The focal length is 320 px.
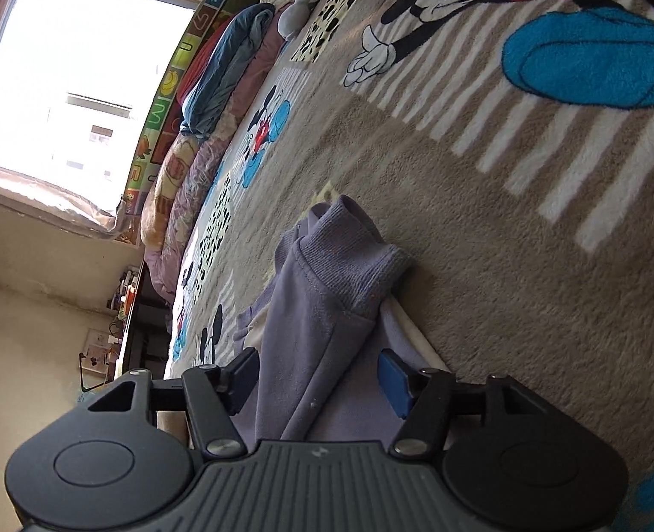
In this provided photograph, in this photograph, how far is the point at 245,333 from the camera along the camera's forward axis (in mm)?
320

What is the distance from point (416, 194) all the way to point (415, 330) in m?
0.08

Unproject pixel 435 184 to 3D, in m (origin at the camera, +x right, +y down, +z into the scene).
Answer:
(0.061, -0.046, 0.168)

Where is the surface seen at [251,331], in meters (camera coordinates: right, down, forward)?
(-0.074, 0.064, 0.302)

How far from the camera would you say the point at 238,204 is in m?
0.57

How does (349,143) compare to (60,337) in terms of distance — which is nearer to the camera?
(349,143)

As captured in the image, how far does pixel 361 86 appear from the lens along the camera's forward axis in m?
0.28

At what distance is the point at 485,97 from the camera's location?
146 mm

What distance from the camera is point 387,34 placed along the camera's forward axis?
26.3cm

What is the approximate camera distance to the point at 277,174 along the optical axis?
404mm

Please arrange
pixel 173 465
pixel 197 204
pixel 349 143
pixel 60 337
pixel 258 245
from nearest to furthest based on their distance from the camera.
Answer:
1. pixel 173 465
2. pixel 349 143
3. pixel 258 245
4. pixel 197 204
5. pixel 60 337

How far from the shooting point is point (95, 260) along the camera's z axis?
1.71m

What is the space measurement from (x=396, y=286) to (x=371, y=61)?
0.815ft

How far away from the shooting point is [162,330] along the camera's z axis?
215.5 centimetres

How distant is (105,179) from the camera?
1.44 m

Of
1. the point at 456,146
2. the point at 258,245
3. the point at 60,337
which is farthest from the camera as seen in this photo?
the point at 60,337

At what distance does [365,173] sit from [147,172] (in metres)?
1.61

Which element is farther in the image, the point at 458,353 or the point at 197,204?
the point at 197,204

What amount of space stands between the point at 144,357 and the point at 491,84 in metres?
2.38

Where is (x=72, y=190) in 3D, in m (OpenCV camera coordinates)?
(-1.451, -0.453, 1.365)

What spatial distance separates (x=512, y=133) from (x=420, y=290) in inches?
3.71

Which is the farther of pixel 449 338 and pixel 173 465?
pixel 449 338

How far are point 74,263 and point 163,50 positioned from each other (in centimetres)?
146.5
